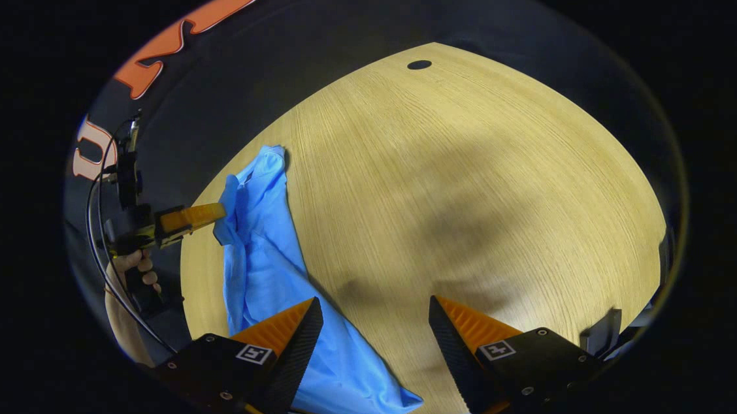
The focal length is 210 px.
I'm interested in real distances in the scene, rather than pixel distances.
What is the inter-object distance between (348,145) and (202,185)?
0.615m

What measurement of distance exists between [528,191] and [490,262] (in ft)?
0.286

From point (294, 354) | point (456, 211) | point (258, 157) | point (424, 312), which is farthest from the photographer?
point (258, 157)

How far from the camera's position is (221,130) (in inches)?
16.72

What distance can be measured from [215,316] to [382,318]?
0.396m

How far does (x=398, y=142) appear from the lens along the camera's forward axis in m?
0.259

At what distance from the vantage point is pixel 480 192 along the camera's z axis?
0.602 ft

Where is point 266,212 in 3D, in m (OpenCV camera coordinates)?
(-0.168, 0.009, 0.314)

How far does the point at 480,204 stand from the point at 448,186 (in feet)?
0.131

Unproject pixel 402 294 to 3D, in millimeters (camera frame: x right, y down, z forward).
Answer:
(32, 92, 178)

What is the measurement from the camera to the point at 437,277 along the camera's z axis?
0.560ft

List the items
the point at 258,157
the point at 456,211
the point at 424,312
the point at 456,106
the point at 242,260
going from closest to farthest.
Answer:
1. the point at 424,312
2. the point at 456,211
3. the point at 456,106
4. the point at 242,260
5. the point at 258,157

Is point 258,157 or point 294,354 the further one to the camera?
point 258,157

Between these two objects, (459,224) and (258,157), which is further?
(258,157)

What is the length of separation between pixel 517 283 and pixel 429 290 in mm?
81

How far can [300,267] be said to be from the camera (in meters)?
0.240

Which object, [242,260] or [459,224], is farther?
[242,260]

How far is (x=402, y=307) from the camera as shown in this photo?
0.567 feet

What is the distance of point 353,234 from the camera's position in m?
0.230

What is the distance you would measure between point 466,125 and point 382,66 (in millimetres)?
325

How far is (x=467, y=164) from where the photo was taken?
20.1 centimetres

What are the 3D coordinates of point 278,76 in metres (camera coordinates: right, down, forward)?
(-0.209, -0.349, 0.363)

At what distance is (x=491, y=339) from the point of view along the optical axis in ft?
0.231
